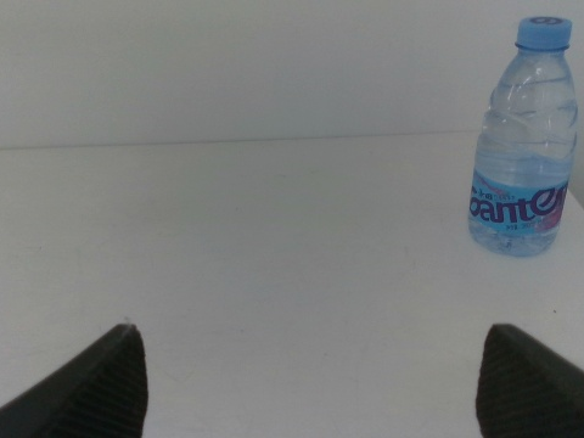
in the picture how much farther away the surface at (487,271) is than the surface at (0,415)
Tell me briefly.
Close to 33.2 centimetres.
I'd like the distance from the camera to the surface at (100,178). Tell me briefly.
It's about 55.7 centimetres away.
Let me know how far beyond the surface at (527,66) the surface at (479,45) sits along the viewing direction. Tell me briefly.
Something like 21.2 centimetres.
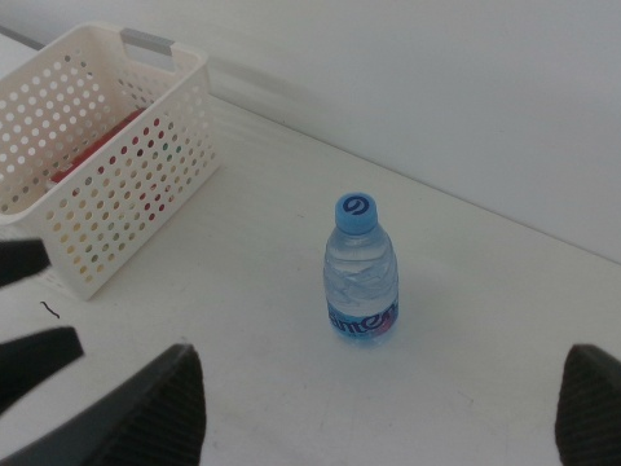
I'd like the distance from the camera to the surface at (393,172). Tell me briefly.
It's about 69.0 centimetres away.
Let me know how far beyond the surface at (400,426) the surface at (181,193) sits along the viewing direction. Tell me briefly.
Something like 17.5 centimetres.
